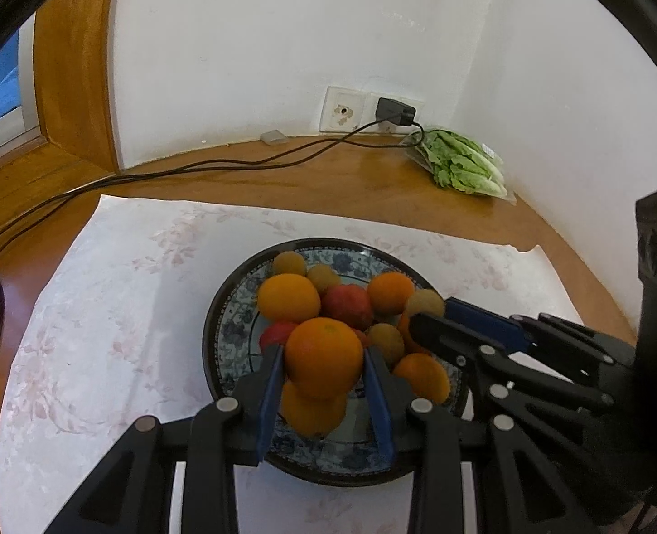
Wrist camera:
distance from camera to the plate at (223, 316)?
15.9 centimeters
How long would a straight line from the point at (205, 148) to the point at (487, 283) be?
40.8 centimeters
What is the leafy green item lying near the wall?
A head of lettuce
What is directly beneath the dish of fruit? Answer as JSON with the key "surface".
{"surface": "a white tablecloth with a faint floral pattern"}
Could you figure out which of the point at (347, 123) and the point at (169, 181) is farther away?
The point at (347, 123)
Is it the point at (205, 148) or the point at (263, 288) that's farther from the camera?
The point at (205, 148)
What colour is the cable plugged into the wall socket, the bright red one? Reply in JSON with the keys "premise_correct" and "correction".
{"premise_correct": false, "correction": "The cable plugged into the wall socket is black, not bright red."}
